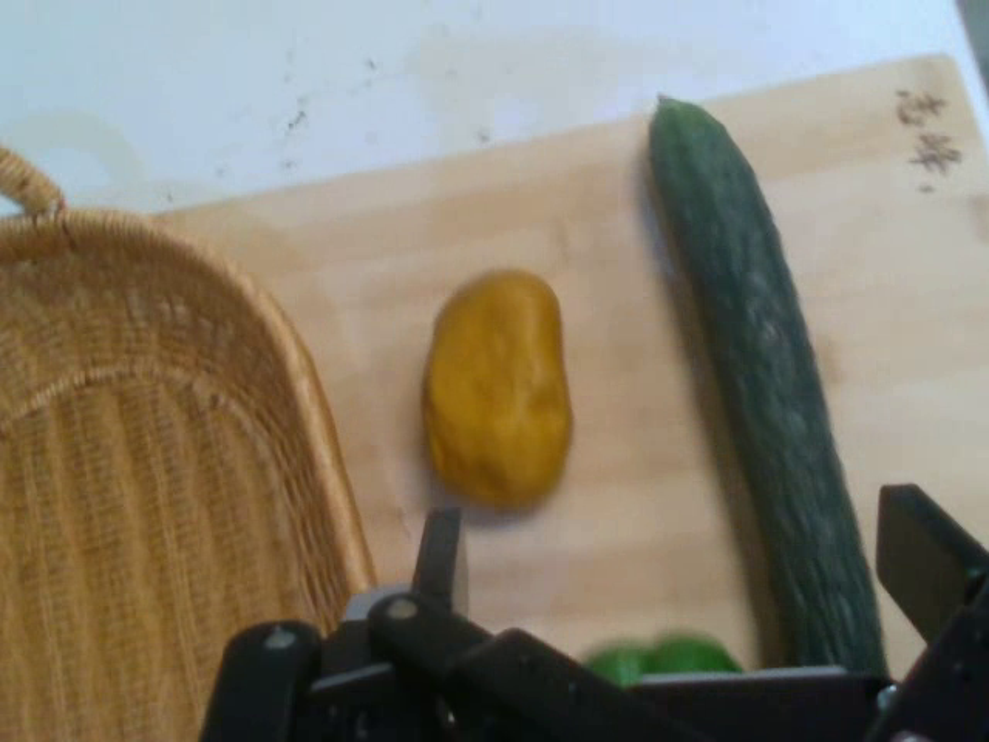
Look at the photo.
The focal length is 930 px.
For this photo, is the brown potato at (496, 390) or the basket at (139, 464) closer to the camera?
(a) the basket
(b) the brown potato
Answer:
b
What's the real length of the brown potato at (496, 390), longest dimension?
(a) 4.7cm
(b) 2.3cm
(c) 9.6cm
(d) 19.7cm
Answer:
c
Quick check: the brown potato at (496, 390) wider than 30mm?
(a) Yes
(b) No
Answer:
a
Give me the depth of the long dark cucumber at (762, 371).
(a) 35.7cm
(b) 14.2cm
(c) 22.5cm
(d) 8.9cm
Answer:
a
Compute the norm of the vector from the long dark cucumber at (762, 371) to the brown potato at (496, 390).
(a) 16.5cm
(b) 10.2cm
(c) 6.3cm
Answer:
b
